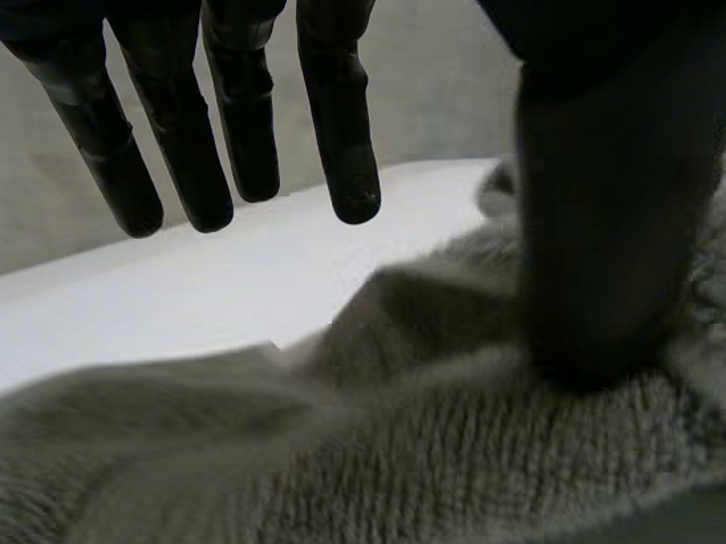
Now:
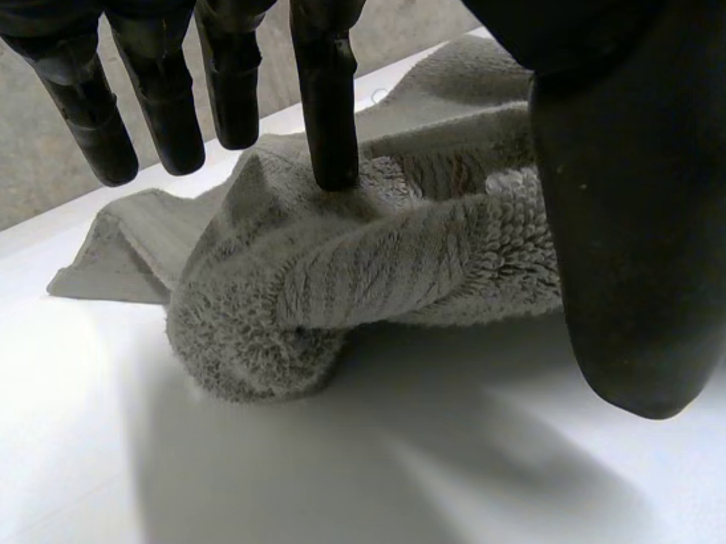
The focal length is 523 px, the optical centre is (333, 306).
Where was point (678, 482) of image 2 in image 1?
out of view
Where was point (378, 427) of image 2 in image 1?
out of view
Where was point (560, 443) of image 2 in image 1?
out of view
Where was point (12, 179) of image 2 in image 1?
out of view
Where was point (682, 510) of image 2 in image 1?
out of view
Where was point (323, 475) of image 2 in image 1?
out of view
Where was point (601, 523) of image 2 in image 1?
out of view
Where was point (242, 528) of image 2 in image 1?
out of view
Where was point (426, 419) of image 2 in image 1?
out of view
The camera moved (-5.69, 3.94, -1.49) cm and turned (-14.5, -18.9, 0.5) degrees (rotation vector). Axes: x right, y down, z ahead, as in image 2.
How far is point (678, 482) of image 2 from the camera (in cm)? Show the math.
Same point in image 1: out of view, so can't triangulate
Estimated depth ≈ 10.8 cm
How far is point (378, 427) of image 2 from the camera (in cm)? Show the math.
Same point in image 1: out of view, so can't triangulate
Estimated depth ≈ 14.7 cm
